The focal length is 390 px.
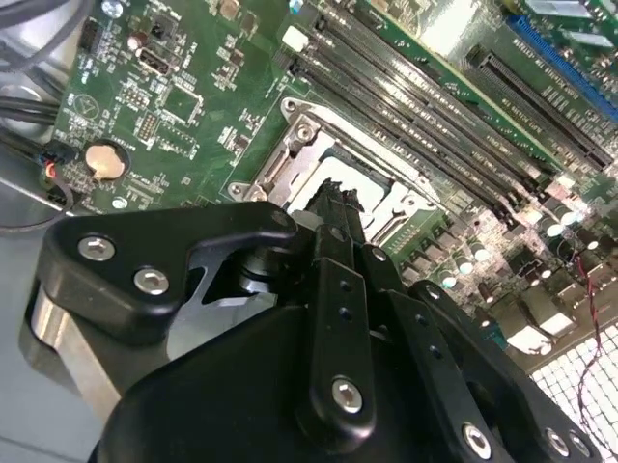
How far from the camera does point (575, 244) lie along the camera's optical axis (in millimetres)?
219

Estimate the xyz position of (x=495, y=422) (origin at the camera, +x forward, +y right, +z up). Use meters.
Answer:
(0.087, 0.043, -0.044)

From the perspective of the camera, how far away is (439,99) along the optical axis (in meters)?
0.180

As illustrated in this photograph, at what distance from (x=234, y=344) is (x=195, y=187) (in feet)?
0.518

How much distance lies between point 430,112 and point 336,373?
0.501ft

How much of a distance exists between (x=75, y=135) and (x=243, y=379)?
190mm

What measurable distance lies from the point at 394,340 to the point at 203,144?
0.151m

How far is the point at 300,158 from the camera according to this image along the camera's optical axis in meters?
0.194

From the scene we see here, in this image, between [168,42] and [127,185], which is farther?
[127,185]

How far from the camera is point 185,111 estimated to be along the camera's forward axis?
190 millimetres

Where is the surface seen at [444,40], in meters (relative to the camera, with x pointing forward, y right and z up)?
(0.169, 0.061, 0.084)

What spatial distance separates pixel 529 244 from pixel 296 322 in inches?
7.82

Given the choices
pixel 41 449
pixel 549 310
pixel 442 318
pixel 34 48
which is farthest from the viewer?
pixel 549 310

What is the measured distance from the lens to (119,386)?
6.2 cm

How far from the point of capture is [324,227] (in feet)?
0.400

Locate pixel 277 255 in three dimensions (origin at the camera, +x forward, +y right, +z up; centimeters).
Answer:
(10.8, -0.8, -0.7)

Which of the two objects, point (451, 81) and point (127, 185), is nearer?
point (451, 81)

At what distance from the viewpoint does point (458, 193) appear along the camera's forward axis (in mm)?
211

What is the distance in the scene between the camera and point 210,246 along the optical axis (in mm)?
89

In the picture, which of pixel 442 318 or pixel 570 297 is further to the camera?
pixel 570 297

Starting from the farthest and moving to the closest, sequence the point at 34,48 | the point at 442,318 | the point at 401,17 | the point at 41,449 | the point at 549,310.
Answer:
the point at 549,310, the point at 34,48, the point at 401,17, the point at 41,449, the point at 442,318

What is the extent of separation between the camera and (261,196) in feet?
0.684

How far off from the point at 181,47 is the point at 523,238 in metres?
0.213
